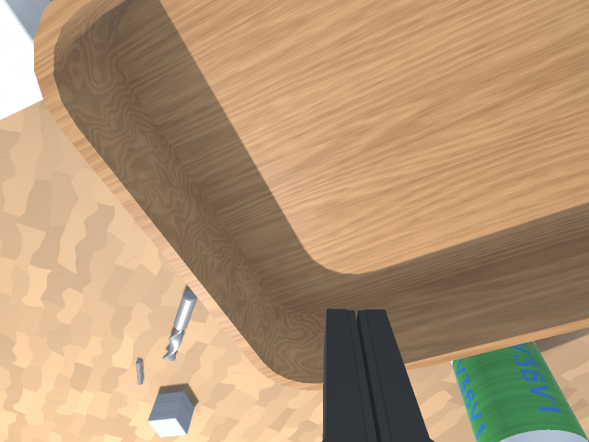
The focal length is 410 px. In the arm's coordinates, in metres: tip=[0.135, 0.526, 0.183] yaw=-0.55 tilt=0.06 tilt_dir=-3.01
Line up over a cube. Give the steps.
Cube: at (171, 414)
Spot straight below the gripper: (335, 123)
Error right in the image ≈ -0.130 m
Error up in the image ≈ -0.266 m
Image right, in the arm's axes = (cos(yaw), sin(yaw)) = (cos(-0.55), sin(-0.55)) = (0.853, -0.523)
Image up, in the arm's axes = (-sin(yaw), cos(yaw)) = (0.523, 0.853)
Move = error right × image right + error up × image up = -0.130 × (0.853, -0.523) + (-0.266) × (0.523, 0.853) = (-0.250, -0.159) m
Target = tip + move = (0.135, 0.526) + (-0.250, -0.159) = (-0.115, 0.367) m
Length of the move = √((-0.250)² + (-0.159)²) = 0.296 m
Lined up before the move (within 0.02 m)? 0.296 ≥ 0.02, so no
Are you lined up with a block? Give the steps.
Block: at (18, 54)
Spot straight below the gripper: (335, 123)
Error right in the image ≈ -0.150 m
Error up in the image ≈ 0.040 m
Image right, in the arm's axes = (cos(yaw), sin(yaw)) = (cos(-0.55), sin(-0.55)) = (0.853, -0.523)
Image up, in the arm's axes = (-sin(yaw), cos(yaw)) = (0.523, 0.853)
Move = error right × image right + error up × image up = -0.150 × (0.853, -0.523) + 0.040 × (0.523, 0.853) = (-0.107, 0.113) m
Target = tip + move = (0.135, 0.526) + (-0.107, 0.113) = (0.028, 0.639) m
Length of the move = √((-0.107)² + 0.113²) = 0.156 m
Lined up (within 0.02 m)? 0.156 ≥ 0.02, so no
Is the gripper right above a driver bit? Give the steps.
Driver bit: at (139, 372)
Spot straight below the gripper: (335, 123)
Error right in the image ≈ -0.159 m
Error up in the image ≈ -0.234 m
Image right, in the arm's axes = (cos(yaw), sin(yaw)) = (cos(-0.55), sin(-0.55)) = (0.853, -0.523)
Image up, in the arm's axes = (-sin(yaw), cos(yaw)) = (0.523, 0.853)
Move = error right × image right + error up × image up = -0.159 × (0.853, -0.523) + (-0.234) × (0.523, 0.853) = (-0.258, -0.116) m
Target = tip + move = (0.135, 0.526) + (-0.258, -0.116) = (-0.123, 0.410) m
Length of the move = √((-0.258)² + (-0.116)²) = 0.283 m
Lined up (within 0.02 m)? 0.283 ≥ 0.02, so no
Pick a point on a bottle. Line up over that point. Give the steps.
Bottle: at (514, 397)
Spot straight below the gripper: (335, 123)
Error right in the image ≈ 0.121 m
Error up in the image ≈ -0.153 m
Image right, in the arm's axes = (cos(yaw), sin(yaw)) = (cos(-0.55), sin(-0.55)) = (0.853, -0.523)
Image up, in the arm's axes = (-sin(yaw), cos(yaw)) = (0.523, 0.853)
Move = error right × image right + error up × image up = 0.121 × (0.853, -0.523) + (-0.153) × (0.523, 0.853) = (0.023, -0.194) m
Target = tip + move = (0.135, 0.526) + (0.023, -0.194) = (0.158, 0.332) m
Length of the move = √(0.023² + (-0.194)²) = 0.195 m
Lined up before the move (within 0.02 m)? 0.195 ≥ 0.02, so no
